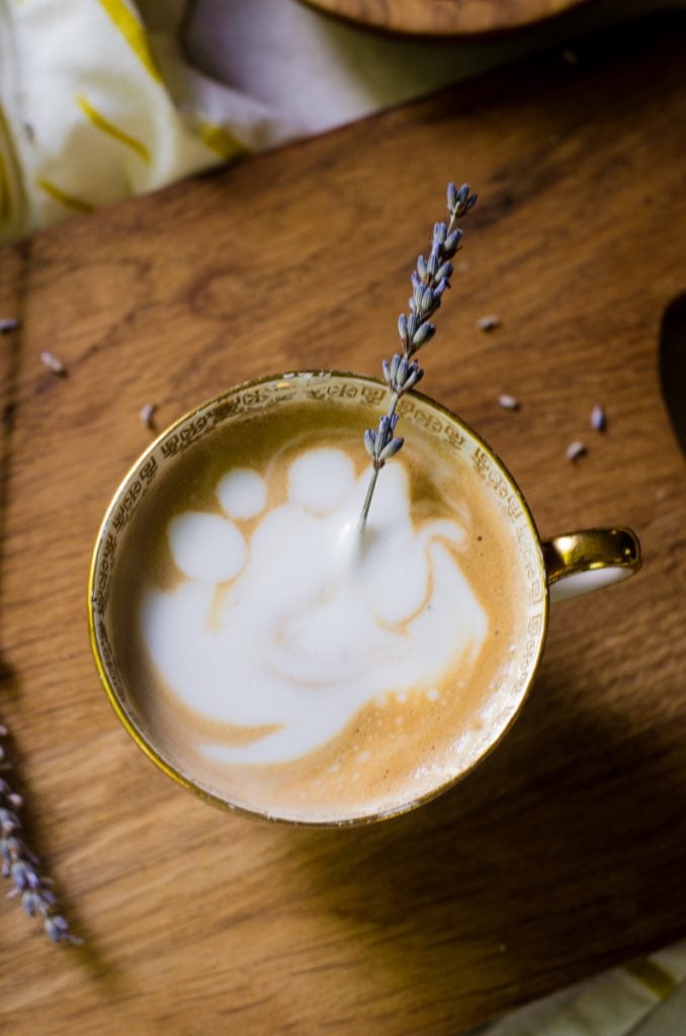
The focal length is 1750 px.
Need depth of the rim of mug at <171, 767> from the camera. 32.9 centimetres or so.
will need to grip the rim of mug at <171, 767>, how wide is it roughly 8.6 centimetres
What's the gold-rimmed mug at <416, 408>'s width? Probably around 10.7 centimetres.
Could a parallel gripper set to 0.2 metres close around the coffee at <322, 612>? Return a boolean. true
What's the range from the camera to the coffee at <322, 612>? The camera is 34.9 centimetres from the coffee at <322, 612>.
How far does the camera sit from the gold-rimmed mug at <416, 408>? The depth is 34.9 centimetres.
